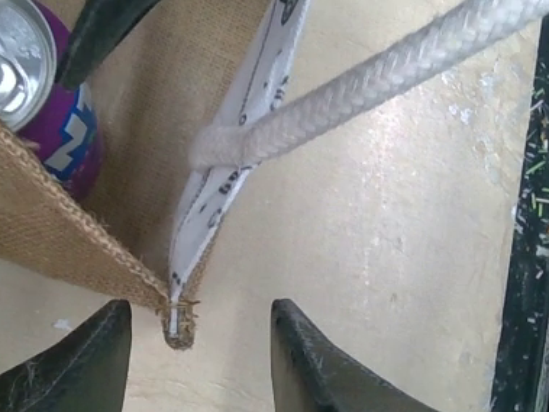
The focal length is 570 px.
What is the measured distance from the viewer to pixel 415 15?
0.33 meters

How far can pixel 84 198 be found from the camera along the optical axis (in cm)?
27.1

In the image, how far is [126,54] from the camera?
28.6 cm

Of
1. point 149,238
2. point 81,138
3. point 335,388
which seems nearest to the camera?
point 335,388

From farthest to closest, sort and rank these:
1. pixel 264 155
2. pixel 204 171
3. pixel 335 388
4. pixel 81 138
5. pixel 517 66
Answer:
pixel 517 66 → pixel 81 138 → pixel 204 171 → pixel 264 155 → pixel 335 388

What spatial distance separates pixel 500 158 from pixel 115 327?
0.869ft

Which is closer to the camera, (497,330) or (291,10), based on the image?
(291,10)

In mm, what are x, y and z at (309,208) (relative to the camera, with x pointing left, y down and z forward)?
(-18, 1, 299)

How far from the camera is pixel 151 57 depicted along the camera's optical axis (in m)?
0.29

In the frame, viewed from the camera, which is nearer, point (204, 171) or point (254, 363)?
point (204, 171)

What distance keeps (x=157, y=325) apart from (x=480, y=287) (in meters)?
0.17

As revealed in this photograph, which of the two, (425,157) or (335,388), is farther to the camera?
(425,157)

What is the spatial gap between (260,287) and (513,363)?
150mm

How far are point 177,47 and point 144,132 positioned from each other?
0.161ft

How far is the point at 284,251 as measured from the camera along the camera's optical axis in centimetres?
29.2

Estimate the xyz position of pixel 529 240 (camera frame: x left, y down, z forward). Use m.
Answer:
(-0.151, 0.020, 0.345)

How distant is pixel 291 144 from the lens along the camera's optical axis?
0.12 metres

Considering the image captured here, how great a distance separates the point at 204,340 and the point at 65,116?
142 millimetres

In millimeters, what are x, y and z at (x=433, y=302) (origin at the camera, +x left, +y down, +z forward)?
(-85, 52, 307)

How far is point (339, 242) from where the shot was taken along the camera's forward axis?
0.30m

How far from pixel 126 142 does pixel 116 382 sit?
0.558ft

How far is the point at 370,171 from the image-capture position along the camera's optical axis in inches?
12.19

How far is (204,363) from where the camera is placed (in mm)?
275
